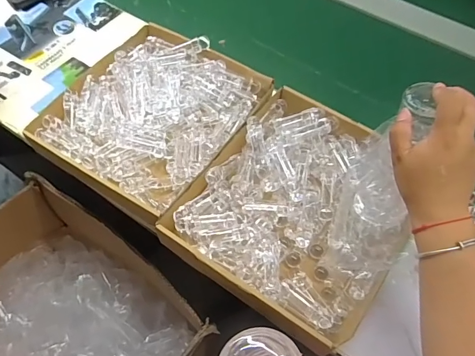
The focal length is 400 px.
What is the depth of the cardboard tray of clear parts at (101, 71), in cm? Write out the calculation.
Endpoints: (213, 49), (94, 191)
Physical span ≈ 29.6 cm
Span in pixels = √((213 − 94)² + (191 − 49)²) = 185 px
Distance = focal length × physical span / span in pixels = 400 × 29.6 / 185 = 64.0 cm
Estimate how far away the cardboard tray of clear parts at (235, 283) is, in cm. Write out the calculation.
Endpoints: (195, 179), (372, 304)
Physical span ≈ 30.8 cm
Span in pixels = √((372 − 195)² + (304 − 179)²) = 217 px
Distance = focal length × physical span / span in pixels = 400 × 30.8 / 217 = 56.8 cm
